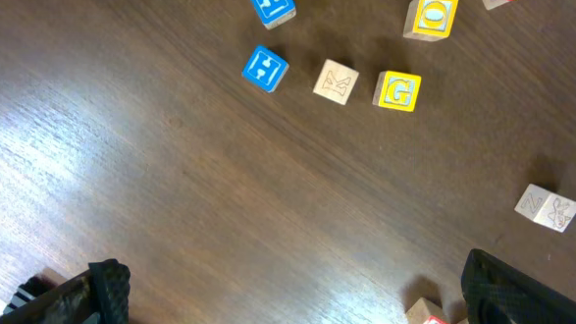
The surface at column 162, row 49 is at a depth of 31.2 centimeters.
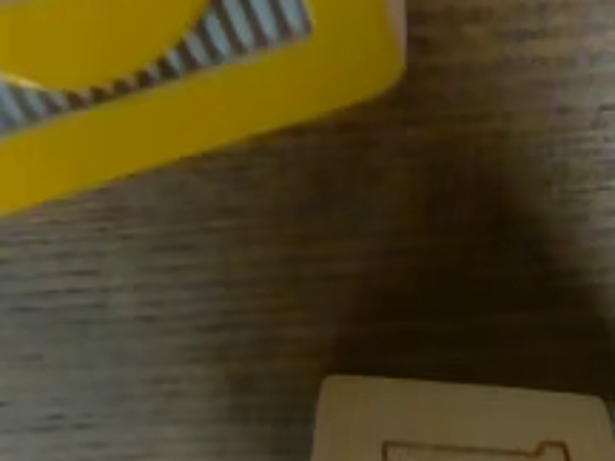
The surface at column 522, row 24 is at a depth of 7.8 centimeters.
